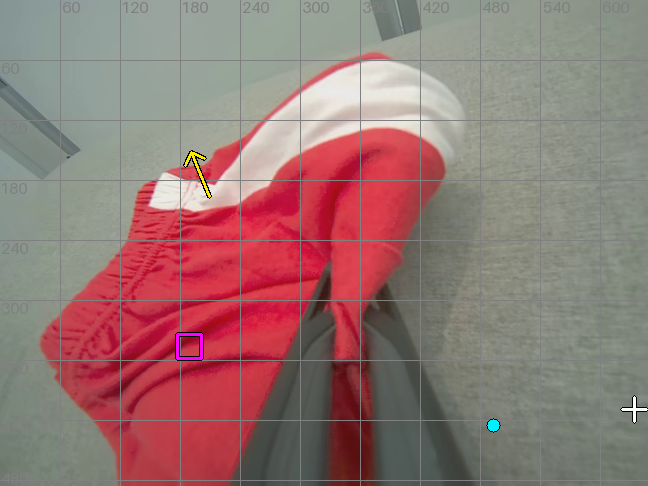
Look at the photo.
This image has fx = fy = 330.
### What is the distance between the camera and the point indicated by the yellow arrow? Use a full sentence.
The point indicated by the yellow arrow has a depth from the camera of 292 millimetres.

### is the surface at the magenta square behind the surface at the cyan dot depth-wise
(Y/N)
Y.

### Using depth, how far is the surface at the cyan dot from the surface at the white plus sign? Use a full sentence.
The surface at the cyan dot and the surface at the white plus sign sit about 38 millimetres from each other.

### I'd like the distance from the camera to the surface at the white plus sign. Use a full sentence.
The depth of the surface at the white plus sign is 84 millimetres.

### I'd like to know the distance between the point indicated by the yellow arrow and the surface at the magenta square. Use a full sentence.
From the point indicated by the yellow arrow to the surface at the magenta square it is 200 millimetres.

